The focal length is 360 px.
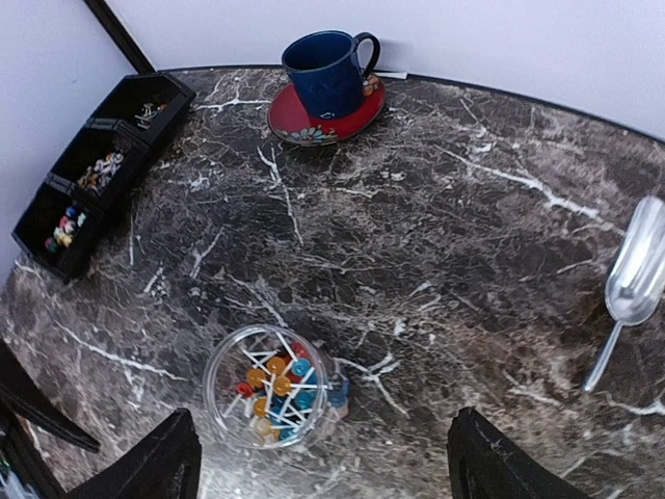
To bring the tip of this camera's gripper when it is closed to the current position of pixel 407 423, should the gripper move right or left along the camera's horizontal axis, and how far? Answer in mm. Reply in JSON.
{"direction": "right", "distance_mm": 70}

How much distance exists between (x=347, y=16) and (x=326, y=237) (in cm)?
31.5

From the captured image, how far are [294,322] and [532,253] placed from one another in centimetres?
23.7

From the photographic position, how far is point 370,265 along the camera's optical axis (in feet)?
1.107

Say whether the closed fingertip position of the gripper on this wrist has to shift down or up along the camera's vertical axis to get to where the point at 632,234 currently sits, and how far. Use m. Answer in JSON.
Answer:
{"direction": "up", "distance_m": 0.065}

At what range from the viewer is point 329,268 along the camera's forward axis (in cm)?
34.8

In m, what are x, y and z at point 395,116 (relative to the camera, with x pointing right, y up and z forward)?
(0.090, 0.165, 0.416)

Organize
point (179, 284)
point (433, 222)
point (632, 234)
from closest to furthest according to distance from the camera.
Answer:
point (632, 234) → point (433, 222) → point (179, 284)

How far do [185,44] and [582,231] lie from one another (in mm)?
735

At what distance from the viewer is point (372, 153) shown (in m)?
0.398

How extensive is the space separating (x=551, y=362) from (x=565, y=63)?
343 millimetres

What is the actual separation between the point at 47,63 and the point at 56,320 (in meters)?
0.529

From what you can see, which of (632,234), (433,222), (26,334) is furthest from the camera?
(26,334)

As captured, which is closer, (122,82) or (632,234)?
(632,234)

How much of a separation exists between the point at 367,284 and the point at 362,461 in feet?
0.524

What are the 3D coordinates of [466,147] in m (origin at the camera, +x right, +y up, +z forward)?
(0.162, 0.116, 0.369)

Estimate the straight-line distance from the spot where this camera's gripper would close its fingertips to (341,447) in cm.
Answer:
21.0

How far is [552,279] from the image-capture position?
0.920 ft

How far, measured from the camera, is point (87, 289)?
17.08 inches

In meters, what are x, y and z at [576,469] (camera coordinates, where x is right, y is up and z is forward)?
(0.208, -0.180, 0.202)

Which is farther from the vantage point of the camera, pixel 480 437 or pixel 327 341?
pixel 327 341

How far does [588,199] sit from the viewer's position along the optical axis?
0.985ft

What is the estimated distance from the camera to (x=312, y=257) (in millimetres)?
359

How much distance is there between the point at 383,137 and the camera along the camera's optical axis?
40.5cm

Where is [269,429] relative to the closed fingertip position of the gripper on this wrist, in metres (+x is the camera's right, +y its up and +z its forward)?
(-0.040, -0.083, 0.149)

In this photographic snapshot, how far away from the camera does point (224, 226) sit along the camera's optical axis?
0.410 m

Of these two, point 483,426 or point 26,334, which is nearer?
point 483,426
